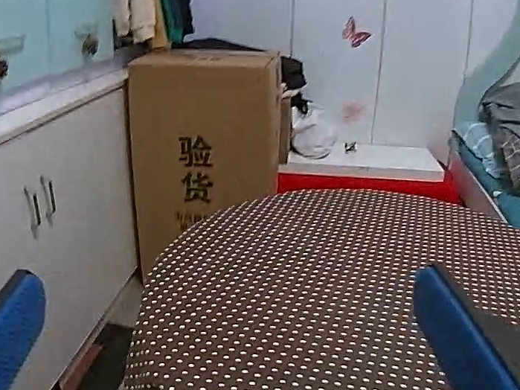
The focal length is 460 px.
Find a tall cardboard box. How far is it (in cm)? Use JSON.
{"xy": [204, 114], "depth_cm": 138.6}
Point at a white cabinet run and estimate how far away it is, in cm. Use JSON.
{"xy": [43, 205], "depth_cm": 102.6}
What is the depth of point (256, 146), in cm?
139.5
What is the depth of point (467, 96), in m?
1.851
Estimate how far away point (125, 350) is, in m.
1.309
